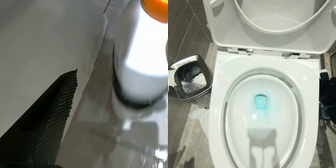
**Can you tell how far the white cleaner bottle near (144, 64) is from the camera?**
122 mm

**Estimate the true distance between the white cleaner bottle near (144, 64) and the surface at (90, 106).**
232 mm

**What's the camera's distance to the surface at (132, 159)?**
309 mm

